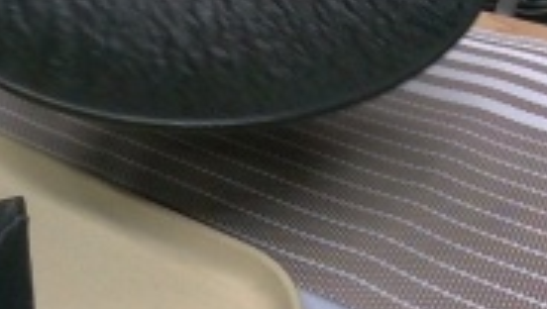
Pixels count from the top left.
- distance camera to the beige tray near (54, 274): 212 mm
- brown-and-white striped placemat (x, y): (527, 185)
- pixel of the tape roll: no tape roll in this image
